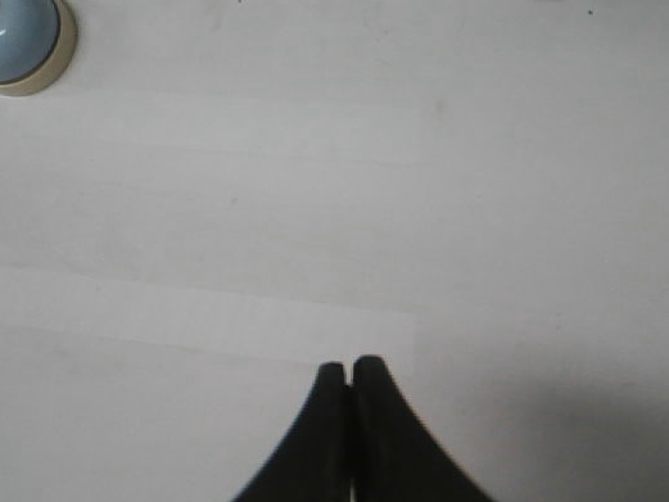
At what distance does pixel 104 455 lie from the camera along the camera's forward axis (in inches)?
12.46

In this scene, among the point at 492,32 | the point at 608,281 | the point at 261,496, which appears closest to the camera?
the point at 261,496

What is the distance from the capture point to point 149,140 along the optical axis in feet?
1.11

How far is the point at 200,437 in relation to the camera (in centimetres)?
31.2

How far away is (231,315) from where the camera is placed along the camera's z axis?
1.049ft

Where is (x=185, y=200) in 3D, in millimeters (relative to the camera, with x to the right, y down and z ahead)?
(-78, -26, 331)

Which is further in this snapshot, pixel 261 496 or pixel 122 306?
pixel 122 306

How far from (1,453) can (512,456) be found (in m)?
0.25

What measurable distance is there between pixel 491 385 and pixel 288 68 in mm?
191

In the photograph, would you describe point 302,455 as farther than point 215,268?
No

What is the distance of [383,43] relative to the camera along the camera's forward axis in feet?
1.08

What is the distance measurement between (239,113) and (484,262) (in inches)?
5.85

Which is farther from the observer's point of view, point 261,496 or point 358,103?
point 358,103

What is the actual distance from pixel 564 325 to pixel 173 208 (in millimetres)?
203

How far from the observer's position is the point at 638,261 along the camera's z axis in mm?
298

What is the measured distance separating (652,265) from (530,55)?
0.12 m

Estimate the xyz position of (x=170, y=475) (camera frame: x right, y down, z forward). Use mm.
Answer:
(-79, 108, 311)

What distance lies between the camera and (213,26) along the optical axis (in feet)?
1.12

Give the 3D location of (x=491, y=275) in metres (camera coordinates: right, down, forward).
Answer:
(0.076, 0.012, 0.305)

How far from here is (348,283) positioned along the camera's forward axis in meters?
0.31

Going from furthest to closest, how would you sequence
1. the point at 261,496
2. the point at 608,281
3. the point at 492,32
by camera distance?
1. the point at 492,32
2. the point at 608,281
3. the point at 261,496

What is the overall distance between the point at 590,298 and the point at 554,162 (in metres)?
0.07

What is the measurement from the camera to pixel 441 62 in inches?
12.78
